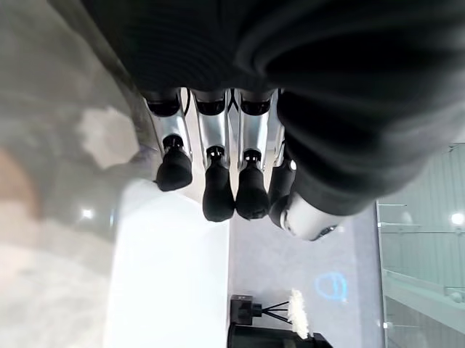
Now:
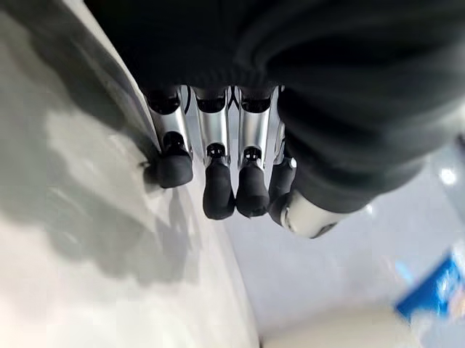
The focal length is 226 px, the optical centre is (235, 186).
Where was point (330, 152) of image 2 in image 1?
on the gripper
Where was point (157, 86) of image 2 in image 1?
on the gripper
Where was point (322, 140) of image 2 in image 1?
on the gripper
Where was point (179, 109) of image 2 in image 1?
on the gripper
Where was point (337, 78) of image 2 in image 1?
on the gripper
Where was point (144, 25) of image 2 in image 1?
on the gripper
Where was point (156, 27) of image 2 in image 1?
on the gripper
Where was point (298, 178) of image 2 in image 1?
on the gripper
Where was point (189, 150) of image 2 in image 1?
on the gripper
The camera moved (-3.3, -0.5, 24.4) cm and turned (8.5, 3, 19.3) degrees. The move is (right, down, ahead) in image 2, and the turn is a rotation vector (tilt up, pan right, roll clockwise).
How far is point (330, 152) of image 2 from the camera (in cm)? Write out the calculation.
In image 1: it moves with the camera, so can't triangulate
Depth: about 6.3 cm
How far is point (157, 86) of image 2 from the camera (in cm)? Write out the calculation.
In image 1: it moves with the camera, so can't triangulate
Depth: about 8.5 cm
